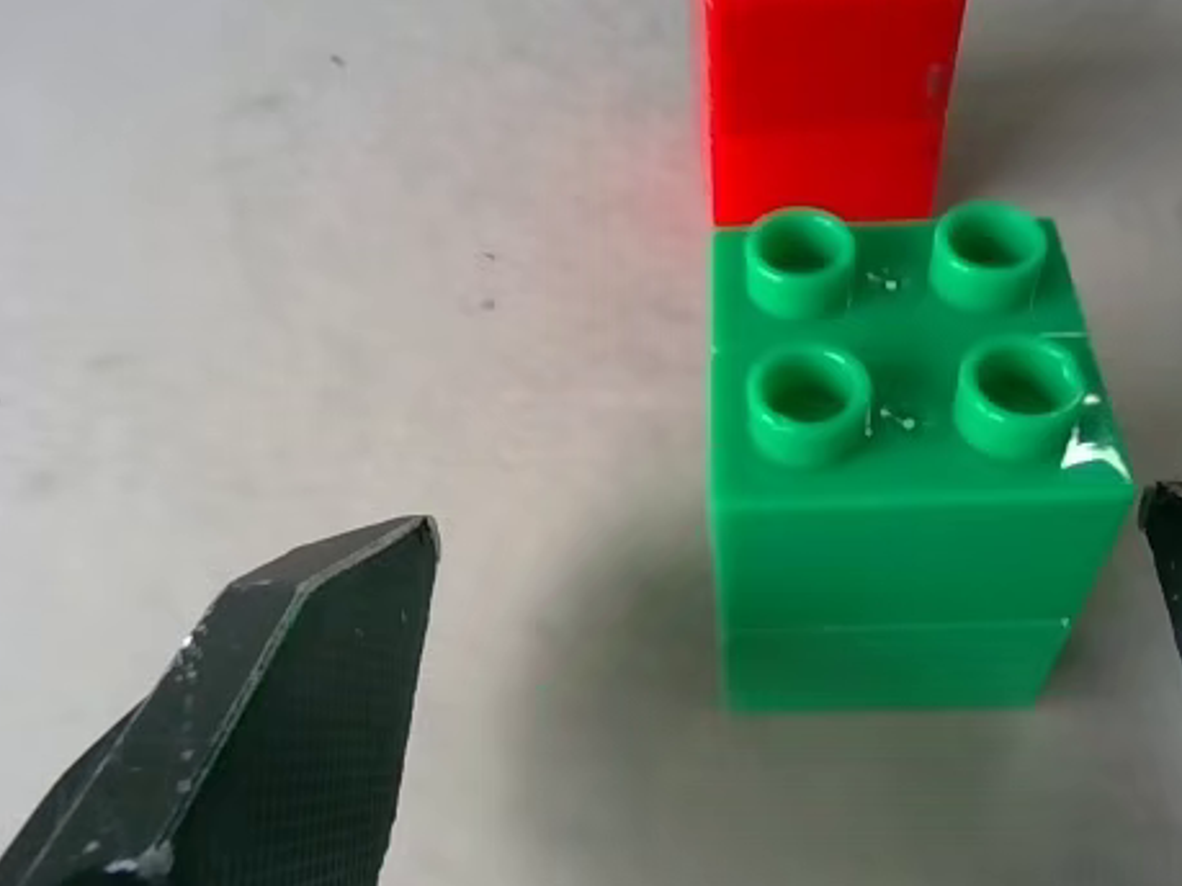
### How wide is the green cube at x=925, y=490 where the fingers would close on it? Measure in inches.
1.4 inches

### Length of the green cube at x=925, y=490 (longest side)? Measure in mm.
52 millimetres

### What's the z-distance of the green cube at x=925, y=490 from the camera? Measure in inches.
3.4 inches

